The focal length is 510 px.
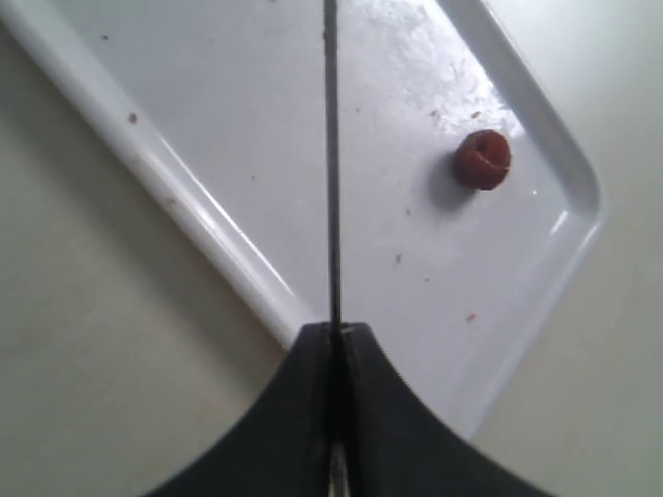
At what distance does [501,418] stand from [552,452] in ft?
0.112

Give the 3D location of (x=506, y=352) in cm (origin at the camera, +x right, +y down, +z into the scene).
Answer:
(7.9, 5.7, 23.1)

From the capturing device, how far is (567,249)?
0.260 m

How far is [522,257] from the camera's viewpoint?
0.815 feet

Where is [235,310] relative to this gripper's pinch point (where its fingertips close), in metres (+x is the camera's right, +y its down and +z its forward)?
(-0.035, -0.002, 0.061)

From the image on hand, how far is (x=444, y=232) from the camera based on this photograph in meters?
0.228

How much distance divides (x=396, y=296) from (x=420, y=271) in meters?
0.017

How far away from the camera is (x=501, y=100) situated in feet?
0.858

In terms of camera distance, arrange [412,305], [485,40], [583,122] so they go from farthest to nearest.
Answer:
[583,122], [485,40], [412,305]

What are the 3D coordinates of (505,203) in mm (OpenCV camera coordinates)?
(85, -11, 249)

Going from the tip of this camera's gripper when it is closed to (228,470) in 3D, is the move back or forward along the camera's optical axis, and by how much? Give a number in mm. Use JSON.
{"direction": "back", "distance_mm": 56}

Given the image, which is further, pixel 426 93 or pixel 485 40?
pixel 485 40

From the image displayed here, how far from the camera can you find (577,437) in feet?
0.806

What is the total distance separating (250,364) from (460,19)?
0.638 feet

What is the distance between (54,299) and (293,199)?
0.286 ft

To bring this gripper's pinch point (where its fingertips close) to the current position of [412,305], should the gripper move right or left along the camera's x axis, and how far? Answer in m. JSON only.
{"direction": "right", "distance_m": 0.033}

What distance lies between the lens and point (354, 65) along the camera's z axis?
0.222m

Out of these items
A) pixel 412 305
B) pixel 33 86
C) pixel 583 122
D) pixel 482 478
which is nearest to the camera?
pixel 482 478

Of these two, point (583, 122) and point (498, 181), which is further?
point (583, 122)

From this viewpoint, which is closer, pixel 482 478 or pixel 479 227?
pixel 482 478

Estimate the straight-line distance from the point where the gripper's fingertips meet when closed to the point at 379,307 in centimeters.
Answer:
8.9

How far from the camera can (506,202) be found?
250 mm

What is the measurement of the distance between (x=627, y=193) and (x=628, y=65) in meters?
0.086

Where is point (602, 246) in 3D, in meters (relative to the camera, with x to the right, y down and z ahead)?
(0.148, 0.012, 0.279)

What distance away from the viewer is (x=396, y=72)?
232 millimetres

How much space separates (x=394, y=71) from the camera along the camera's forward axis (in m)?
0.232

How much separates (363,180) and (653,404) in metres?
0.206
